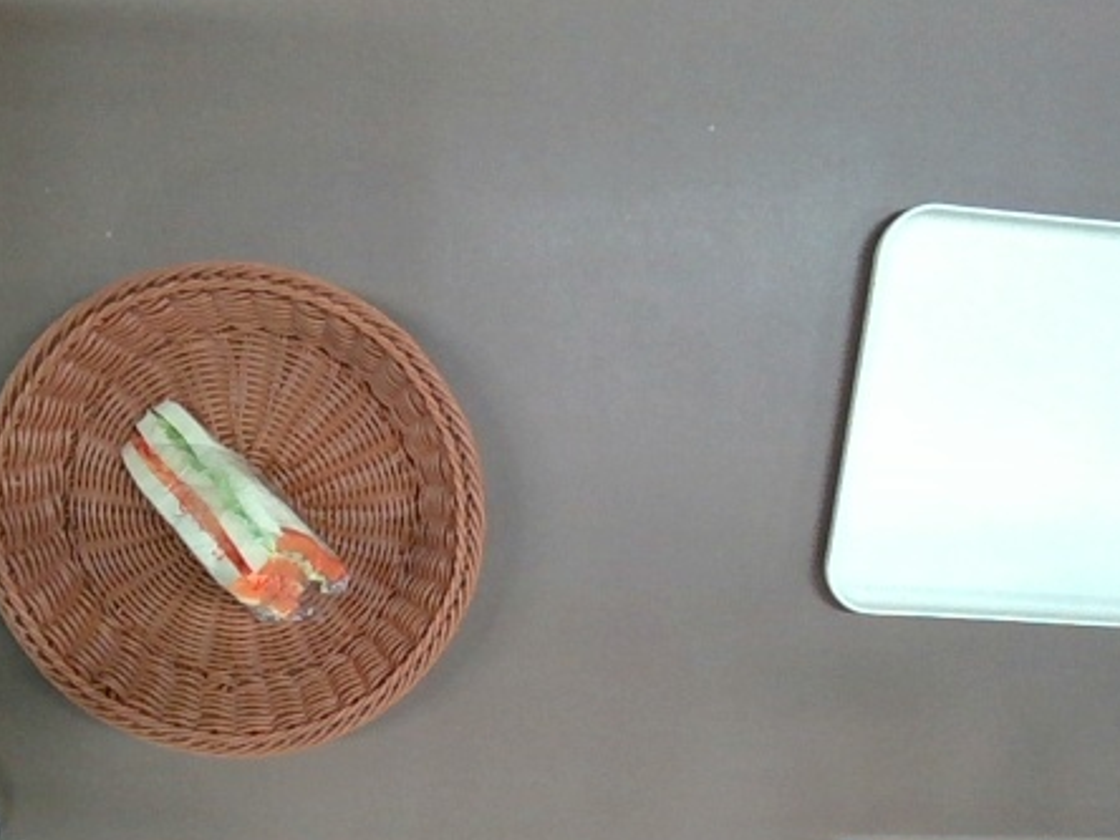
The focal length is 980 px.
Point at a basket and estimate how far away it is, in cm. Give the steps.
Pixel: (76, 548)
Opposite edges: (229, 266), (229, 752)
Apparent size = 752 - 266 = 486 px
Physical size ~ 29.1 cm
Depth = focal length * physical size / apparent size = 980 * 29.1 / 486 = 58.7 cm
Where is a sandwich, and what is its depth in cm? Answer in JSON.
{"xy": [235, 510], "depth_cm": 52.5}
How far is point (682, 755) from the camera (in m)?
0.680
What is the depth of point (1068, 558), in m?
0.671
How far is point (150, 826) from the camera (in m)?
0.663
